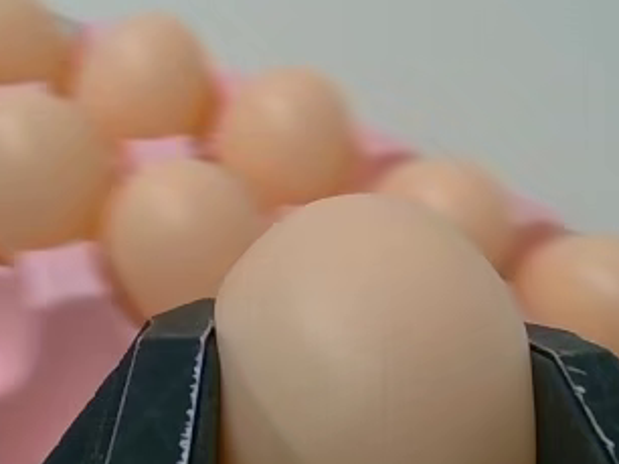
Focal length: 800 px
The camera sees the egg at (373, 410) at a depth of 73mm.
Between the spot at (23, 65) and the spot at (591, 369), the one that lies farther from the camera is the spot at (23, 65).
From the camera's viewpoint, the closer of the spot at (81, 185) and the spot at (387, 343) is the spot at (387, 343).
Relative to the spot at (423, 262), the spot at (122, 286) is further back by 103mm.
Seen from the camera, the spot at (369, 201) lies at a depth of 93mm.
The 3D distance between the spot at (23, 65) and the egg at (373, 410) comes to 200mm.
